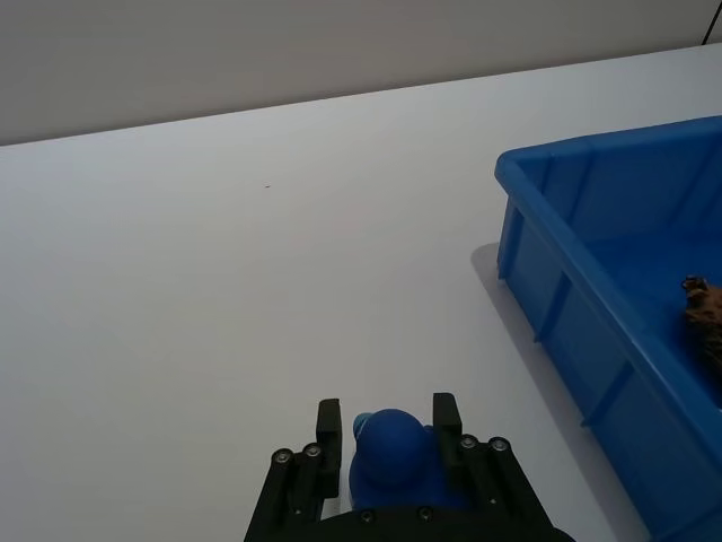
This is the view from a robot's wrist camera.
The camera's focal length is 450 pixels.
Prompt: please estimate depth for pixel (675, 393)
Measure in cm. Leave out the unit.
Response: 12.5

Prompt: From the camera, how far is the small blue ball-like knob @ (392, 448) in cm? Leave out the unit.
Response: 14.4

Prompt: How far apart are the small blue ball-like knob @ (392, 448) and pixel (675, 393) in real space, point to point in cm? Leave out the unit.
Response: 8.5

